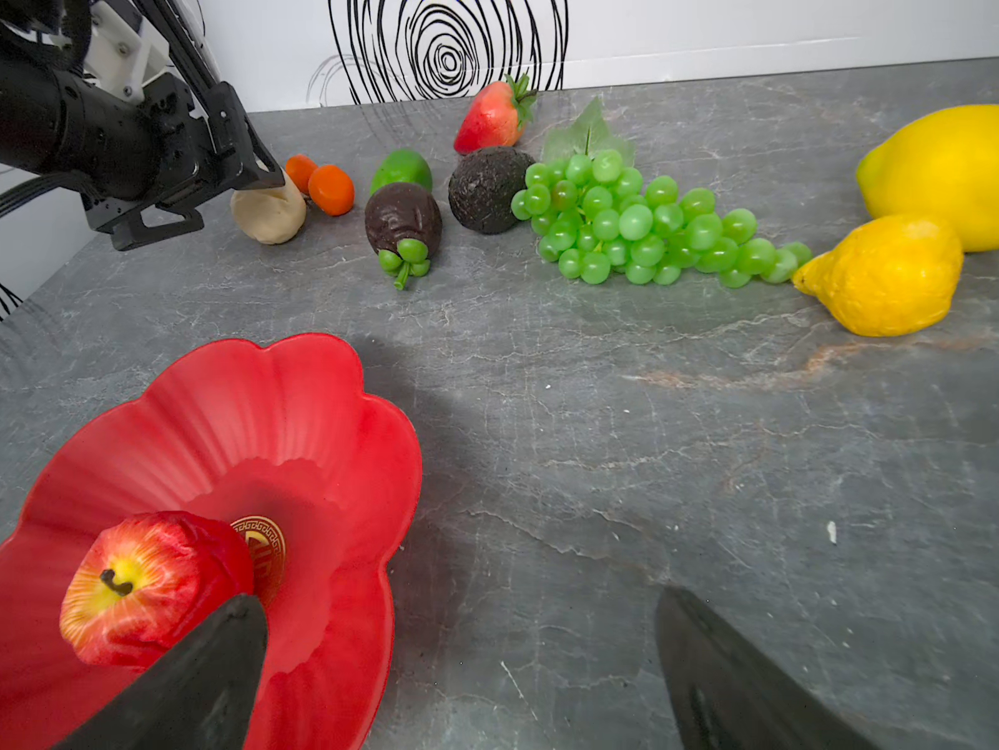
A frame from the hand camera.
Imagine arms parked at each side of the frame. Which arm, right or left, would need to stretch more to reach the red apple?
Right.
If a sheet were pulled sideways across the picture so it covered the red apple before the strawberry @ (x=499, y=115), which side would it come from, left or right?
Left.
Trimming the image upward from its lower edge, which of the strawberry @ (x=499, y=115) or the red apple is the first to be trimmed off?
The red apple.
Under the convention that brightness falls off with distance from the lens in a depth image, which object shows up more brightly, the red apple or the strawberry @ (x=499, y=115)?
The red apple.
Would `dist(the strawberry @ (x=499, y=115)) > dist(the red apple)` evaluate to true, with dist measured from the camera?
Yes.
